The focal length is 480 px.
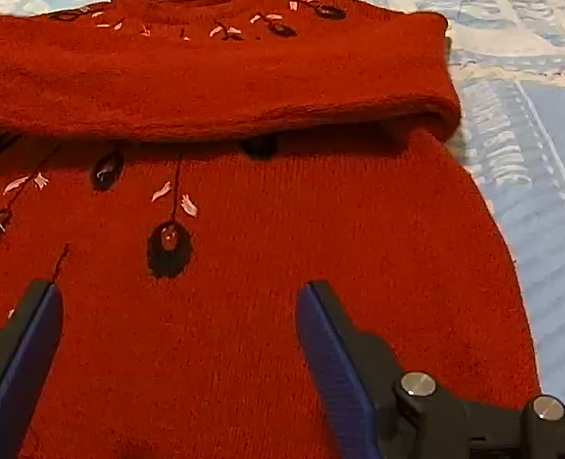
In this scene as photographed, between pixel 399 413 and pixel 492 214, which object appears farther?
pixel 492 214

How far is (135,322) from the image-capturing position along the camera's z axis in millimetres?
178

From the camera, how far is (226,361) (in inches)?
6.51

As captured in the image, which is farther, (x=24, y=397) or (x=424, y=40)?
(x=424, y=40)

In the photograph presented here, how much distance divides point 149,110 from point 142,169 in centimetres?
3.6

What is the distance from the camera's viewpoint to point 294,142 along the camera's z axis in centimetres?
24.7

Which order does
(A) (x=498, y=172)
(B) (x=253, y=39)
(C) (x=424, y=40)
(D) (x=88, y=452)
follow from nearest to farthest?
(D) (x=88, y=452) < (A) (x=498, y=172) < (C) (x=424, y=40) < (B) (x=253, y=39)

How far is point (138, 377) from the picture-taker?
0.532ft

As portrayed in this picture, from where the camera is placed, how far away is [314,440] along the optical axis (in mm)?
143

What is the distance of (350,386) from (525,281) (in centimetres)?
12.5

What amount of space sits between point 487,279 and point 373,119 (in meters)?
0.10

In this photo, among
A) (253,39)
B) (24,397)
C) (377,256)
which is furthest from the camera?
(253,39)

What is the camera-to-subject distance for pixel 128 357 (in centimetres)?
16.8

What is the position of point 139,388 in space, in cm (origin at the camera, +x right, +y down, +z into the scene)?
(-4.8, 5.8, 15.9)

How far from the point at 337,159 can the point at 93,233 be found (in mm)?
125

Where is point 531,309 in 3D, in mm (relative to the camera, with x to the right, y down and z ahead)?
(99, 33, 167)

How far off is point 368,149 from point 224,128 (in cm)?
7.6

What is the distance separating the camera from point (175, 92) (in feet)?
0.84

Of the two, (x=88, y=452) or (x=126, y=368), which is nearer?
(x=88, y=452)

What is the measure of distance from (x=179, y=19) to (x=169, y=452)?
0.35 m

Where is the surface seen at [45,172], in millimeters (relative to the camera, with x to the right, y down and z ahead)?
(-130, -30, 237)

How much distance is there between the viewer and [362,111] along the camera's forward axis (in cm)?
23.7

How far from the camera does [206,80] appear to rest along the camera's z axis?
10.41 inches
